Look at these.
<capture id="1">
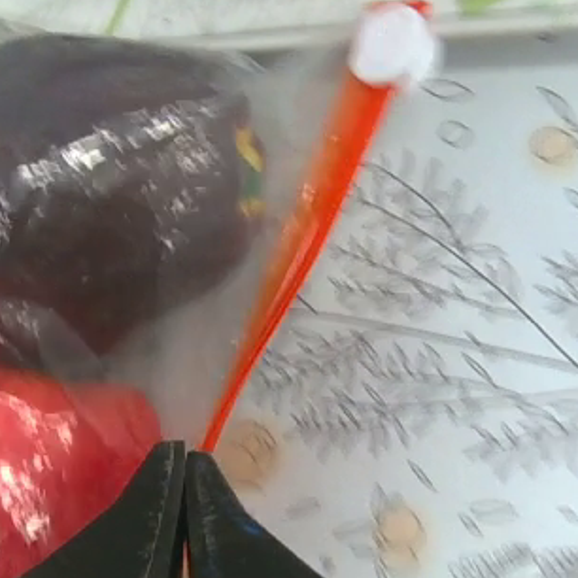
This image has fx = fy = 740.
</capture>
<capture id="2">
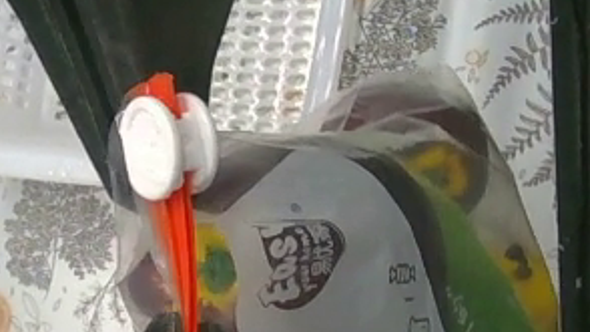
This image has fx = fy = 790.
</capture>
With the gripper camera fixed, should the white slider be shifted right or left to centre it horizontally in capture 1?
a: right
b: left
b: left
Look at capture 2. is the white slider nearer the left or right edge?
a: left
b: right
a: left
